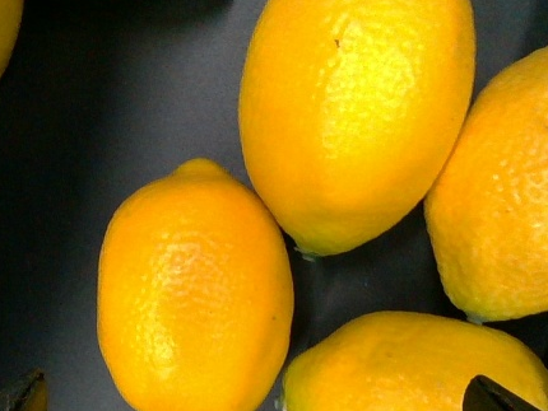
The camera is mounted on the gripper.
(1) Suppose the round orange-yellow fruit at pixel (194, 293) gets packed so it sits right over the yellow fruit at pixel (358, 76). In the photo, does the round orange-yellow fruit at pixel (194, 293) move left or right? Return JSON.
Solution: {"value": "right"}
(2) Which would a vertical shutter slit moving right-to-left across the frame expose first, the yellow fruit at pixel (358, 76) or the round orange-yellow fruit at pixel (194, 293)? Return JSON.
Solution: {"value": "the yellow fruit"}
